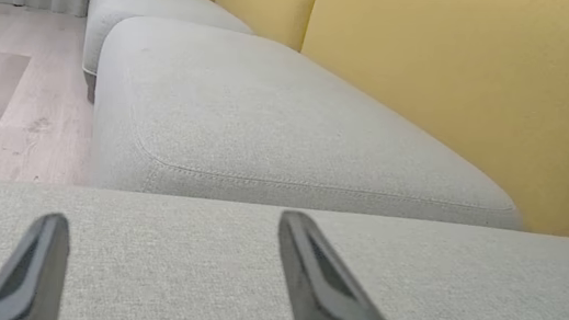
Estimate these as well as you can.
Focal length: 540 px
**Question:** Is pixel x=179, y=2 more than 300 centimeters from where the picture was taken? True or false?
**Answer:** False

